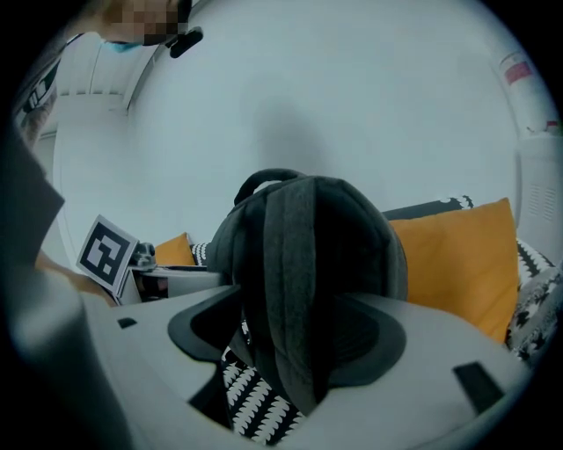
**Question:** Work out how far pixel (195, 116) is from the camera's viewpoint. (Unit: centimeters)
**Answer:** 52.7

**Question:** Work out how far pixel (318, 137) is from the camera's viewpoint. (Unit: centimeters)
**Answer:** 38.6

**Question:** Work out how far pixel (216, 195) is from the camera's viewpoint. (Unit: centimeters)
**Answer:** 61.9

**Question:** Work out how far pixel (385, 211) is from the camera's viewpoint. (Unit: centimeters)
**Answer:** 36.2

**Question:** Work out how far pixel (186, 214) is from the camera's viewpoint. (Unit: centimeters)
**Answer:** 76.3

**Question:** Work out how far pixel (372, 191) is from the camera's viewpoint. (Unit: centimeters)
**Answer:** 37.3

